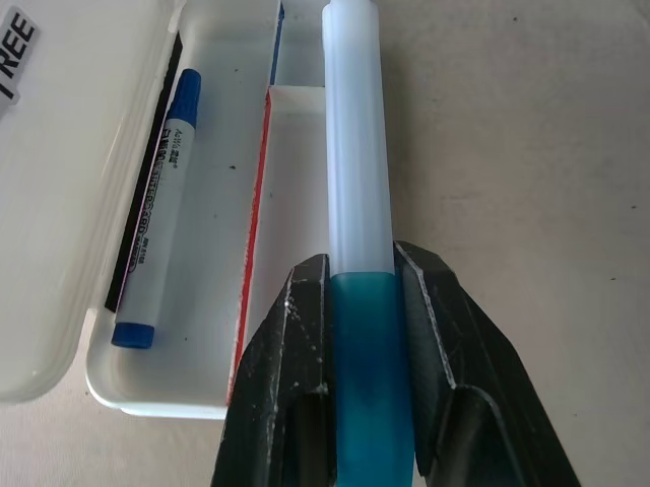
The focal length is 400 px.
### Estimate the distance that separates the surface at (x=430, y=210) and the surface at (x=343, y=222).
3.3 inches.

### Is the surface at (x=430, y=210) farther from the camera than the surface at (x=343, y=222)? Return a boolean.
True

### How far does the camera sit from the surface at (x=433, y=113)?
7.5 inches.

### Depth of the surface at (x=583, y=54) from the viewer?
8.0 inches.

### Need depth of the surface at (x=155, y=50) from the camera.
6.9 inches.

